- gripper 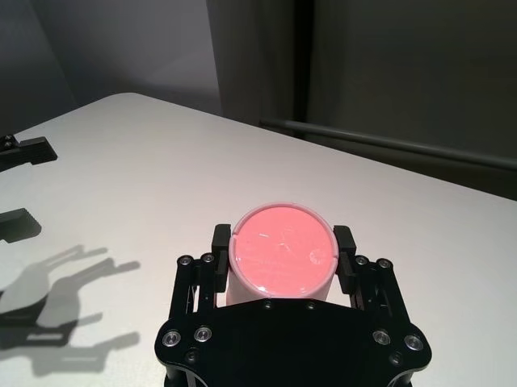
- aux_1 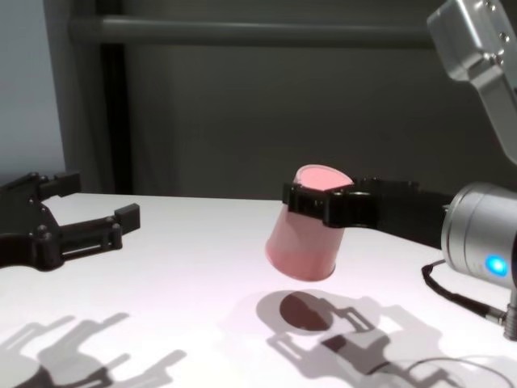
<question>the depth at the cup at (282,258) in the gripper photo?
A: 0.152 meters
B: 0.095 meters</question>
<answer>A</answer>
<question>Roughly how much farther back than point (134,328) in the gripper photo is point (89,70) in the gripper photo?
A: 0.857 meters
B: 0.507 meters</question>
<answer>B</answer>
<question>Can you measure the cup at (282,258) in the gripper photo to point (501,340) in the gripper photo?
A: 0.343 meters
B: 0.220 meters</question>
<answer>B</answer>
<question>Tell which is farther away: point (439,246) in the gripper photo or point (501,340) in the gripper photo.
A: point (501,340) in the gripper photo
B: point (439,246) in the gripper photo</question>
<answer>B</answer>
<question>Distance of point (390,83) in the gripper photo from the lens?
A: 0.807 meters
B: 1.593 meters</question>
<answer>A</answer>
